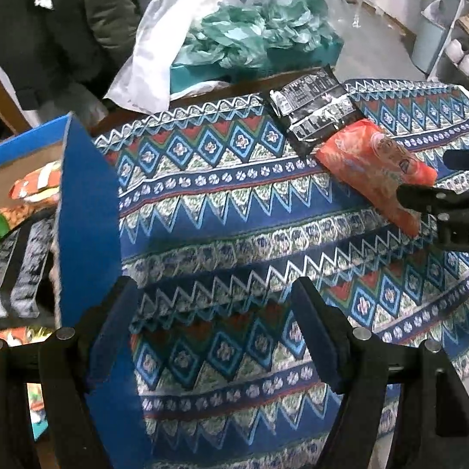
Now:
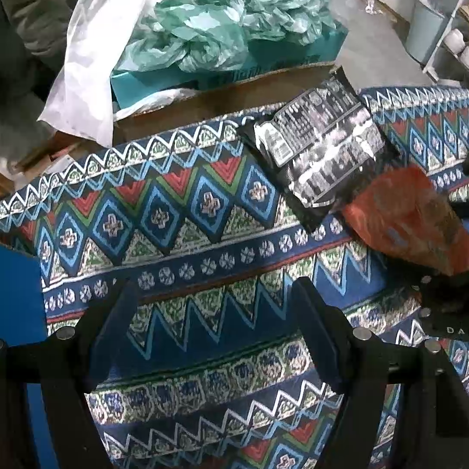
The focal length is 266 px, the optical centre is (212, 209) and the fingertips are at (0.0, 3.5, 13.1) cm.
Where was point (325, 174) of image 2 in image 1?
[312, 123]
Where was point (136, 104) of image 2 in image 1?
[186, 89]
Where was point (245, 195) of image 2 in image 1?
[264, 138]
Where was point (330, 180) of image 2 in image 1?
[316, 127]
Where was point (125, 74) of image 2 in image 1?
[181, 66]
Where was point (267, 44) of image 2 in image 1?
[280, 51]
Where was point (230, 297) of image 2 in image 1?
[254, 194]
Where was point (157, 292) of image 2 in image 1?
[208, 188]
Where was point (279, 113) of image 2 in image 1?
[285, 86]
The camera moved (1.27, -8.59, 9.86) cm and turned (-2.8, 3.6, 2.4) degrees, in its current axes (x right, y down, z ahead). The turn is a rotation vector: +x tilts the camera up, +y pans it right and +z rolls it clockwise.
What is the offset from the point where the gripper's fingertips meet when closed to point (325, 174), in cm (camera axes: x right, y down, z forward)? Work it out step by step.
Match in image 1: (312, 123)
Lens distortion: too large to triangulate
Depth ≈ 16.8 cm
Right of the camera ≈ 7.6 cm
Down from the camera ≈ -2.4 cm
From the fingertips = (right, down, depth) - fingertips = (7.6, -2.4, 16.8) - (0.0, 3.5, 13.1) = (7.6, -5.9, 3.7) cm
Would closing now pinch that exact spot? no
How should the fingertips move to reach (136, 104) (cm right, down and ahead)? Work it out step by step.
Match in image 1: (186, 89)
Lens distortion: too large to triangulate
Depth ≈ 27.9 cm
Right of the camera ≈ -8.7 cm
Down from the camera ≈ -12.1 cm
From the fingertips = (right, down, depth) - fingertips = (-8.7, -12.1, 27.9) - (0.0, 3.5, 13.1) = (-8.7, -15.6, 14.8) cm
Would closing now pinch that exact spot? no
